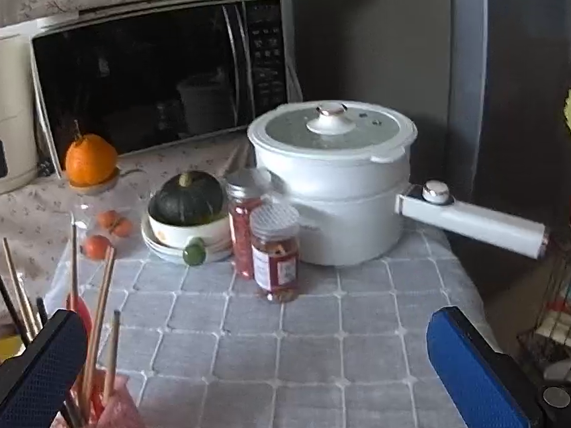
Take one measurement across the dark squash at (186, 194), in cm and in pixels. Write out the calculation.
Physical span: about 8.1 cm
Edge pixels: (186, 171), (186, 226)
Apparent span = 226 - 171 = 55 px
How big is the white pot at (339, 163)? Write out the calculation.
Physical span: about 21.9 cm
Edge pixels: (332, 102), (332, 264)
Apparent span = 264 - 102 = 162 px
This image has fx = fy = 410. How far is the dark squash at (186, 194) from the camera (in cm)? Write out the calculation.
Depth = focal length * physical span / apparent span = 410 * 8.1 / 55 = 60.4 cm
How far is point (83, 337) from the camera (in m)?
0.106
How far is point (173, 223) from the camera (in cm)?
57.1
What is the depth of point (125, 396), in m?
0.301
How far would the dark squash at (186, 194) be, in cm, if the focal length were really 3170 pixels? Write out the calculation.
Depth = focal length * physical span / apparent span = 3170 * 8.1 / 55 = 466.9 cm
